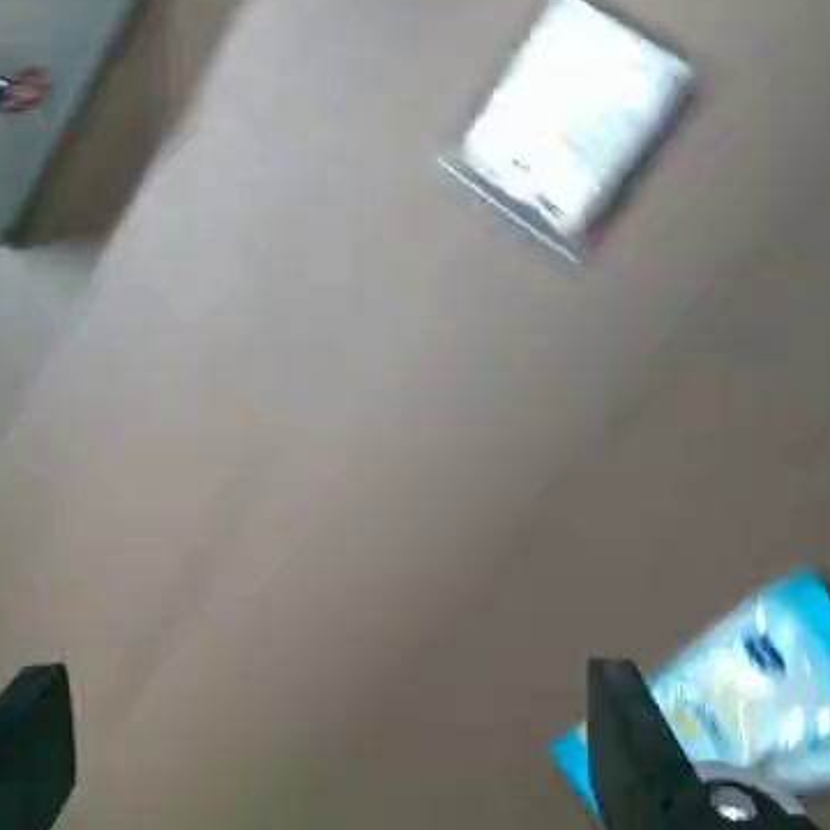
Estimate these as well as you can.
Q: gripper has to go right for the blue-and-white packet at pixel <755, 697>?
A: Yes.
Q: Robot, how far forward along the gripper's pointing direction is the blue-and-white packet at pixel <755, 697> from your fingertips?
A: 283 millimetres.
